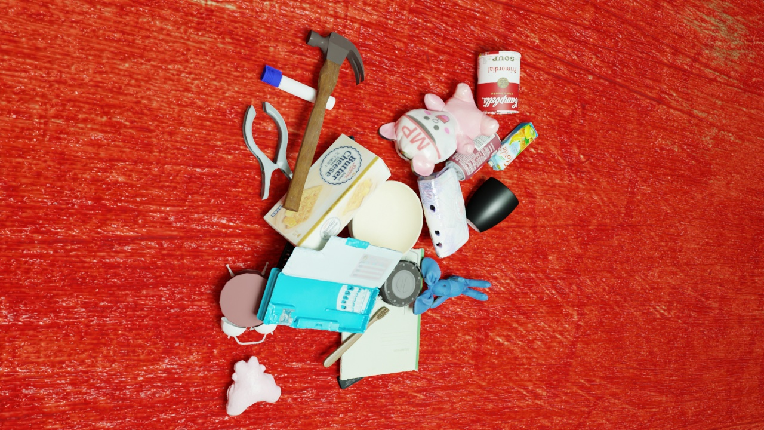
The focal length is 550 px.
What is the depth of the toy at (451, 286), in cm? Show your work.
Edge pixels: (416, 298), (488, 298)
True size ≈ 14.8 cm
Size in the image = 488 - 416 = 72 px
Depth = focal length × true size / size in the image = 550 × 14.8 / 72 = 113.1 cm
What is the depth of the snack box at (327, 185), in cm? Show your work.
Edge pixels: (371, 151), (287, 240)
True size ≈ 21.2 cm
Size in the image = √((371 - 287)² + (240 - 151)²) = 122 px
Depth = focal length × true size / size in the image = 550 × 21.2 / 122 = 95.6 cm
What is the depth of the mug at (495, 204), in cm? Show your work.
Edge pixels: (469, 225), (507, 187)
True size ≈ 11.4 cm
Size in the image = √((507 - 469)² + (225 - 187)²) = 54 px
Depth = focal length × true size / size in the image = 550 × 11.4 / 54 = 116.1 cm
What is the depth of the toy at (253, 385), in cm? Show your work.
Edge pixels: (239, 360), (239, 414)
True size ≈ 9.5 cm
Size in the image = 414 - 360 = 54 px
Depth = focal length × true size / size in the image = 550 × 9.5 / 54 = 96.8 cm
